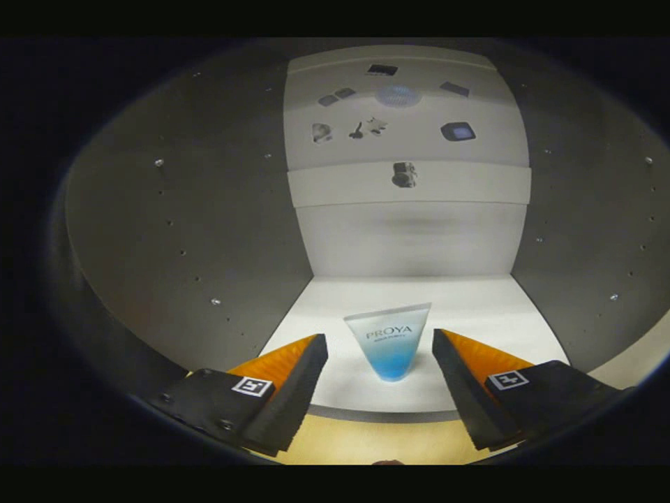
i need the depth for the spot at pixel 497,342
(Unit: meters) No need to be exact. 0.20 meters.
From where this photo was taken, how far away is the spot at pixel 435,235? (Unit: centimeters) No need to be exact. 36 centimeters.
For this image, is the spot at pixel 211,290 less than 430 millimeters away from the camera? Yep.
